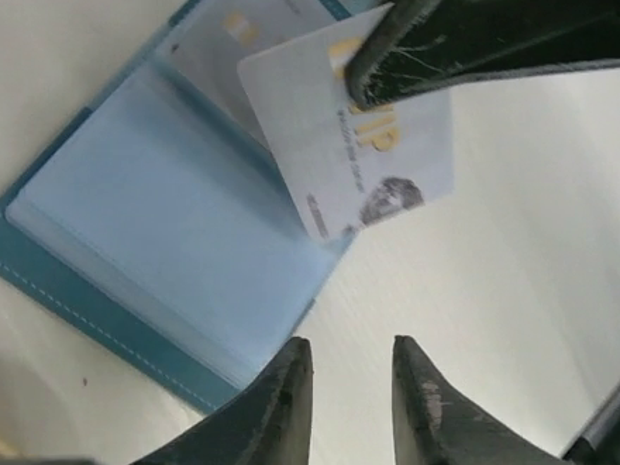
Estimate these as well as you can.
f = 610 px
**Question:** Scanning this photo from bottom to top, which do you reach first, the pale credit card at pixel (364, 161) or the silvery credit card at pixel (259, 9)?
**Answer:** the pale credit card

**Question:** Shifting the silvery credit card at pixel (259, 9) which way, right or left in the camera view, would widen the horizontal gap between it and the pale credit card at pixel (364, 161)?
**Answer:** left

**Question:** Listing them left to right as the camera sees them, which should I name first, the silvery credit card at pixel (259, 9) or the pale credit card at pixel (364, 161)?
**Answer:** the silvery credit card

